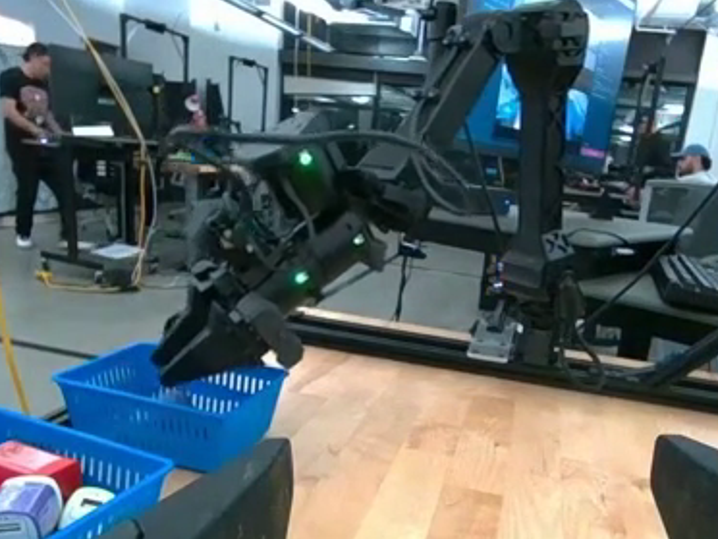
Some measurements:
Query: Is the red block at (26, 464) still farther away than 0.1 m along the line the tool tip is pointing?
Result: Yes
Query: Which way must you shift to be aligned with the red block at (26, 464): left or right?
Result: Left
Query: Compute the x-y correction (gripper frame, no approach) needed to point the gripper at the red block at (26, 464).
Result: 0.239 m to the left, then 0.134 m down
